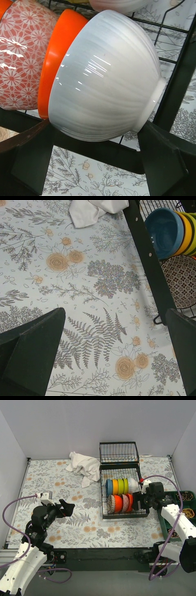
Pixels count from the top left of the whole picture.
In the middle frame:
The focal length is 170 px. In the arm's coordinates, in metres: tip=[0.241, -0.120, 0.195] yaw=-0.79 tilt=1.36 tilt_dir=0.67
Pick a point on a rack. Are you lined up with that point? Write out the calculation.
Rack: pixel (152, 264)
Where the gripper would land if lowered straight down: (66, 342)
Offset right in the image ≈ 0.146 m
Offset up in the image ≈ 0.167 m
Image right, in the arm's axes = (cos(yaw), sin(yaw)) = (cos(-0.79), sin(-0.79)) = (0.704, -0.710)
Image up, in the arm's axes = (-sin(yaw), cos(yaw)) = (0.710, 0.704)
Move = offset right × image right + offset up × image up = 0.146 × (0.704, -0.710) + 0.167 × (0.710, 0.704) = (0.221, 0.014) m
New position = tip + move = (0.241, -0.120) + (0.221, 0.014) = (0.462, -0.106) m
Distance to move = √(0.221² + 0.014²) = 0.221 m
Lined up (within 0.02 m)? 0.221 ≥ 0.02, so no
